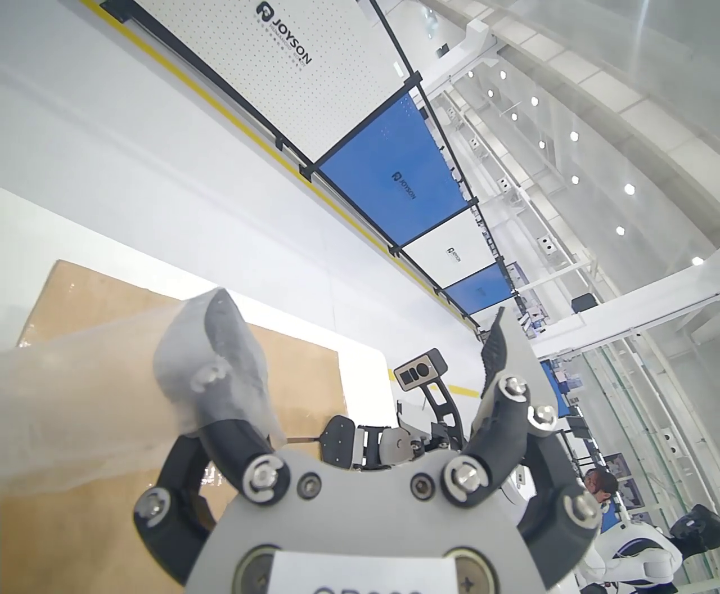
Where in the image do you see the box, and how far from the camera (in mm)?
[305, 381], 318 mm

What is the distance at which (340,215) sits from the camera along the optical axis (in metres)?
2.705

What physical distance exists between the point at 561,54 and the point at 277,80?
601.8 centimetres

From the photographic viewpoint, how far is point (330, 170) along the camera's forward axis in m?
2.435

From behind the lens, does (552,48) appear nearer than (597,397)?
Yes

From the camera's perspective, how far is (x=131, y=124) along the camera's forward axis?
1142mm

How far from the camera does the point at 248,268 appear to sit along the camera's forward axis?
1410mm

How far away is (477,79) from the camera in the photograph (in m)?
6.486

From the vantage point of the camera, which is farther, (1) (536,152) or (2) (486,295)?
(1) (536,152)

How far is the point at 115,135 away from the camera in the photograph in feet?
3.479

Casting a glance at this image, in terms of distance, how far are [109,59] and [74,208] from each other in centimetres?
93.7

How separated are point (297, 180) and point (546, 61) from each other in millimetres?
5890

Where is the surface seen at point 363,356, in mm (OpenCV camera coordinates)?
(-4, 170, 764)

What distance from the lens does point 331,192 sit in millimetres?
2755

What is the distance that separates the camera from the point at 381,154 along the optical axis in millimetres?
2396

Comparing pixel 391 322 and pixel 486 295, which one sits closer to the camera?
pixel 391 322

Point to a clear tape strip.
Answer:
[84, 393]

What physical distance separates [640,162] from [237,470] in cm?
657.1

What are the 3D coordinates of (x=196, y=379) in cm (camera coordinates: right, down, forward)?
(-4.7, 2.3, 7.3)
